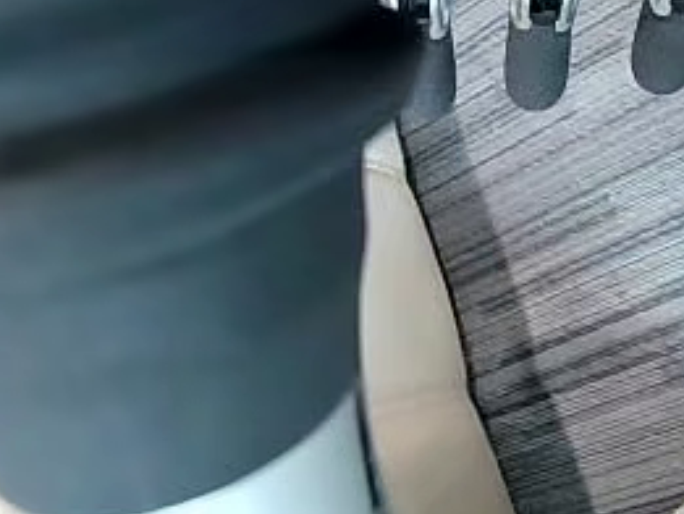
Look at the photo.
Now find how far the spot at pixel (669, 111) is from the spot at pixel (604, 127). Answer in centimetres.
~5.5 centimeters

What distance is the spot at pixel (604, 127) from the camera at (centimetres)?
~60.6 centimeters

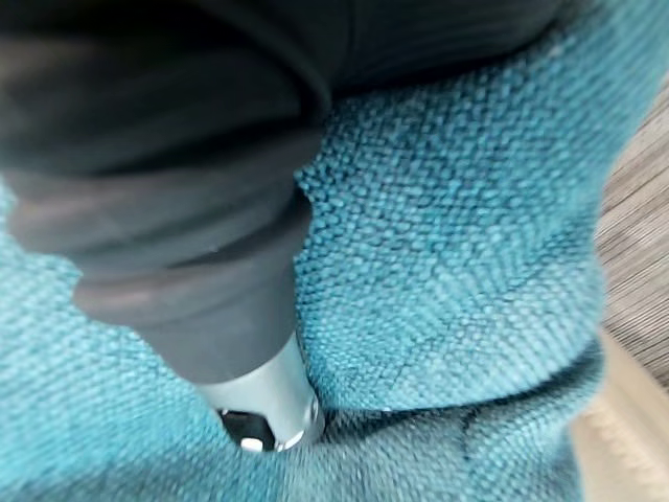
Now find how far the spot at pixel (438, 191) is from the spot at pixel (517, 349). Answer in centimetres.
~4.8 centimeters

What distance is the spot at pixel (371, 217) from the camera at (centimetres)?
~8.4 centimeters

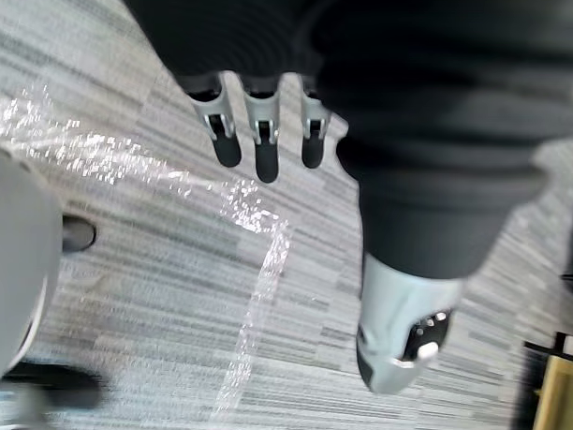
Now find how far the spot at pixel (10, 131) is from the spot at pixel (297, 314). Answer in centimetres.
~59.9 centimeters

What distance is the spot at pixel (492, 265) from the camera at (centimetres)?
~102.6 centimeters

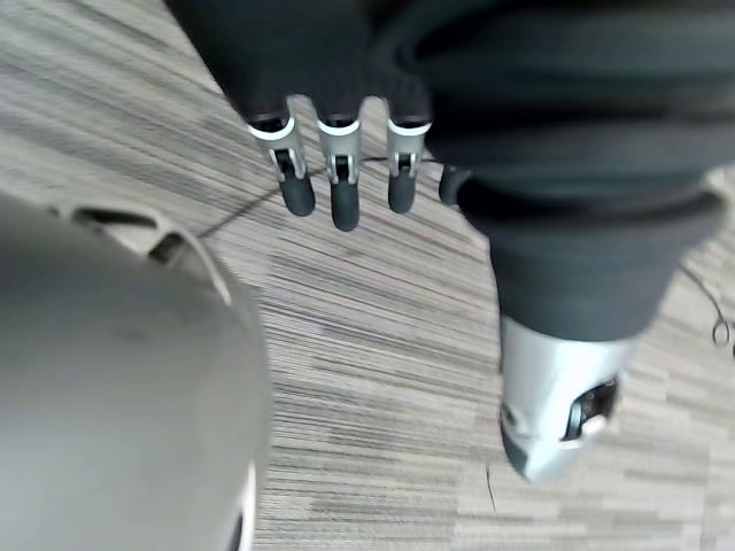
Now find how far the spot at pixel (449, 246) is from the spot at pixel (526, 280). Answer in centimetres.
~55.7 centimeters

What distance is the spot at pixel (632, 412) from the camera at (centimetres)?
~84.5 centimeters

